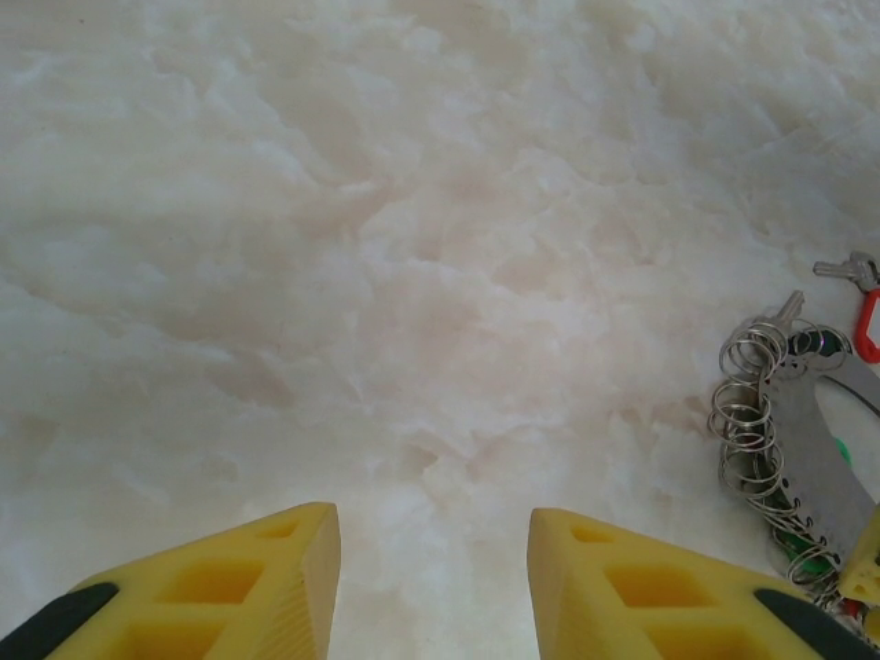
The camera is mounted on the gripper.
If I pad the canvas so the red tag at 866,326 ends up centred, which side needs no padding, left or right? left
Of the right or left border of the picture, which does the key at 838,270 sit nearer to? right
